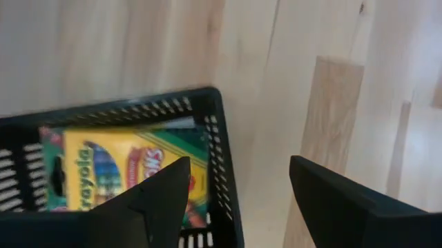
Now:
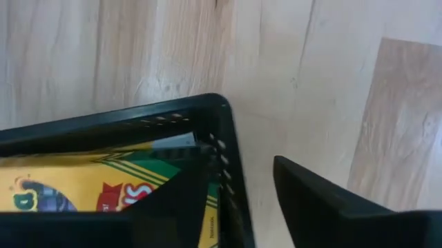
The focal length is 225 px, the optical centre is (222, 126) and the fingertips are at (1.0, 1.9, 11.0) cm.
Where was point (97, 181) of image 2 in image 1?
[129, 145]
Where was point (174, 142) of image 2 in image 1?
[180, 124]
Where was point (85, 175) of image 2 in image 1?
[122, 140]
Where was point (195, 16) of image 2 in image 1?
[194, 38]
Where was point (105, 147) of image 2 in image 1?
[132, 125]
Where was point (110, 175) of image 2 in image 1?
[138, 141]
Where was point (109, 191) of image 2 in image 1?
[135, 152]
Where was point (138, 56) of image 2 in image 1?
[153, 63]
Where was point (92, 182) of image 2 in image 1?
[126, 145]
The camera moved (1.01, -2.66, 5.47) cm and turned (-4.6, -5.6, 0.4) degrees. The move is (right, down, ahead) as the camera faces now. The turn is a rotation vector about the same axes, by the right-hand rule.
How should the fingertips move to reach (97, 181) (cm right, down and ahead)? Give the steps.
Match in image 1: (129, 145)
Lens distortion: small
Without the rotation = (129, 145) rotated by (4.6, 5.6, -0.4) degrees = (154, 127)
Disparity in x = 154 - 97 = 57 px
Pixels from centre = 154 - 222 = -68 px
Depth = (focal length * move right - pixels from centre * move ahead) / disparity = (225 * 1.01 - (-68) * 5.47) / 57 = (227.25 - (-371.96)) / 57 = 599.21 / 57 = 10.5 cm
Right of the camera = (x - centre x) * depth / focal length = (97 - 222) * 10.5 / 225 = -5.8 cm
Down from the camera = (y - centre y) * depth / focal length = (181 - 126) * 10.5 / 225 = 2.6 cm
From the fingertips = (right, down, depth) - fingertips = (-5.8, 2.6, 10.5) - (1.0, 1.9, 11.0) = (-6.8, 0.7, -0.5) cm
Is that point where the fingertips would close? no
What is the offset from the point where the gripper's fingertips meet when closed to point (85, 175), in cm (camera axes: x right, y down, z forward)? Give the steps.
Match in image 1: (122, 140)
Lens distortion: small
Without the rotation = (122, 140) rotated by (4.6, 5.6, -0.4) degrees = (148, 122)
Disparity in x = 148 - 85 = 63 px
Pixels from centre = 148 - 222 = -74 px
Depth = (focal length * move right - pixels from centre * move ahead) / disparity = (225 * 1.01 - (-74) * 5.47) / 63 = (227.25 - (-404.78)) / 63 = 632.03 / 63 = 10.0 cm
Right of the camera = (x - centre x) * depth / focal length = (85 - 222) * 10.0 / 225 = -6.1 cm
Down from the camera = (y - centre y) * depth / focal length = (175 - 126) * 10.0 / 225 = 2.2 cm
From the fingertips = (right, down, depth) - fingertips = (-6.1, 2.2, 10.0) - (1.0, 1.9, 11.0) = (-7.1, 0.3, -1.0) cm
Is that point where the fingertips would close? no
